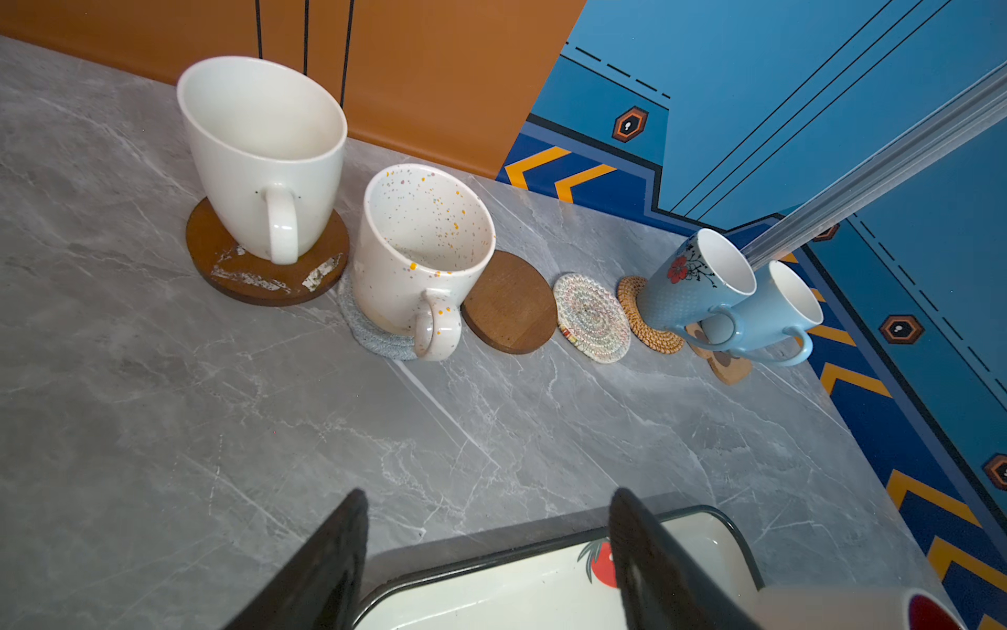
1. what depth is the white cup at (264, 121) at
23.5 cm, roughly.
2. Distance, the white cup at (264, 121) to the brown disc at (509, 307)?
About 23.2 cm apart.
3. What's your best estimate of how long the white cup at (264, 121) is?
I make the white cup at (264, 121) about 12.0 cm.
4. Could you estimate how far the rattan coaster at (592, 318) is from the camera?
Estimated at 39.9 cm.
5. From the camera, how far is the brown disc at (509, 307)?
34.6 cm, roughly.
